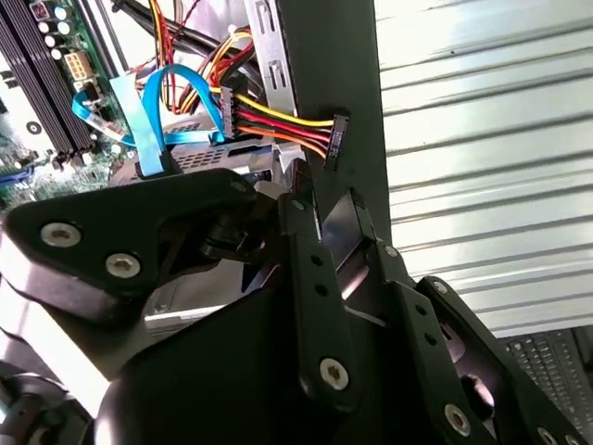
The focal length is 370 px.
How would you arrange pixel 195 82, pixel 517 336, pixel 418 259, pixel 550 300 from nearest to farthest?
pixel 195 82
pixel 418 259
pixel 550 300
pixel 517 336

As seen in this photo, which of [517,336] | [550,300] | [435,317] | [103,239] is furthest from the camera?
[517,336]

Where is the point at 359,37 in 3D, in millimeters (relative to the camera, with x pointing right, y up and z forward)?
(25, 72, 143)

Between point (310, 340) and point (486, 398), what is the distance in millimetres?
55

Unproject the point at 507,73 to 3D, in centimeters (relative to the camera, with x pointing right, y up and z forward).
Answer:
(18.5, 12.8, 31.6)

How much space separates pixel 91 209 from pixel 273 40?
0.346 ft

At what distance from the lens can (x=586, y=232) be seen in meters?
0.405

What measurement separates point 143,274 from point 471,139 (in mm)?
352

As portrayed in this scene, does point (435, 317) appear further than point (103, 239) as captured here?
Yes

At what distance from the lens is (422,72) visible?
315 millimetres

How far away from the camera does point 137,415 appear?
0.171 ft

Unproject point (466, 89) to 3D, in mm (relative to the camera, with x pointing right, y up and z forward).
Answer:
(152, 116, 323)

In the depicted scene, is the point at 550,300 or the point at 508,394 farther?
the point at 550,300

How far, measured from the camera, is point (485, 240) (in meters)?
0.410

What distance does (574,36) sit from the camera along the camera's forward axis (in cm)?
30.1

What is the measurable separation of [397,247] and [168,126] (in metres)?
0.269

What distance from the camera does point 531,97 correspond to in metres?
0.328

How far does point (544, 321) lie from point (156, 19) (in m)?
0.549

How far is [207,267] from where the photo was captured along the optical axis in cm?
10.8

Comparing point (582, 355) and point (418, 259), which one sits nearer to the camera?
point (418, 259)

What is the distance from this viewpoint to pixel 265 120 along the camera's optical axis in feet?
0.515

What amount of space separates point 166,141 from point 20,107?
0.491ft

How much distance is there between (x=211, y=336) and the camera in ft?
0.226
